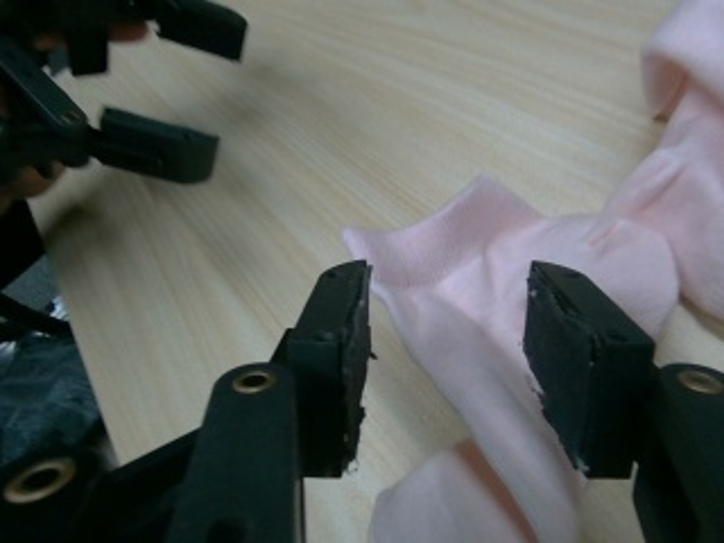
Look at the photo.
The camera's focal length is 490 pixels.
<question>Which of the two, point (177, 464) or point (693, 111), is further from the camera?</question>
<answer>Point (693, 111).</answer>
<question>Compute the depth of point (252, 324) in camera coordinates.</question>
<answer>Approximately 7.7 in.</answer>
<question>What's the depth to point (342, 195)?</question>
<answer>Approximately 8.3 in.</answer>
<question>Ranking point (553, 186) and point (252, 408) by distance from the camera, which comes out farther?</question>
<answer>Point (553, 186).</answer>
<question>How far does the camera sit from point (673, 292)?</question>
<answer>Approximately 4.7 in.</answer>
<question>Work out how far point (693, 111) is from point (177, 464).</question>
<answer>Approximately 6.1 in.</answer>
